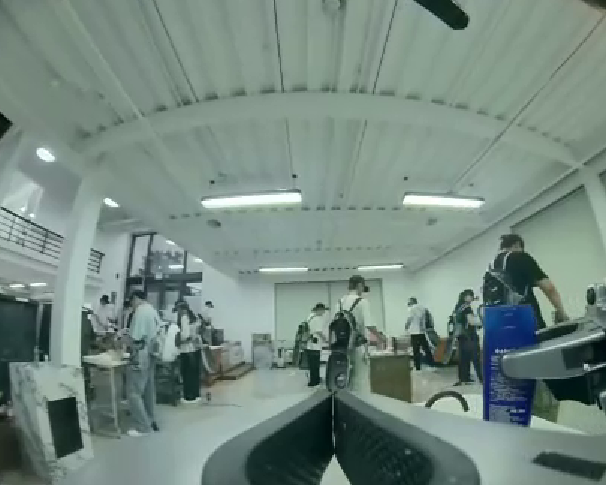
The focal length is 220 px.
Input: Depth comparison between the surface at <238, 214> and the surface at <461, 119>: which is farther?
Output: The surface at <238, 214>
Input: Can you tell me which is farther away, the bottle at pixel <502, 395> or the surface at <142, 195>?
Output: The surface at <142, 195>
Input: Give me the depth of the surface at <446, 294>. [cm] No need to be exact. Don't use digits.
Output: Five hundred centimetres
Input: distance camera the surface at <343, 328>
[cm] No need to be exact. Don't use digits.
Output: Two hundred twenty-four centimetres
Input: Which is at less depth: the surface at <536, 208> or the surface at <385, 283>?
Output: The surface at <536, 208>
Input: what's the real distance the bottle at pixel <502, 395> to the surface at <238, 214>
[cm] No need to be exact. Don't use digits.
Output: Three hundred eighty-eight centimetres
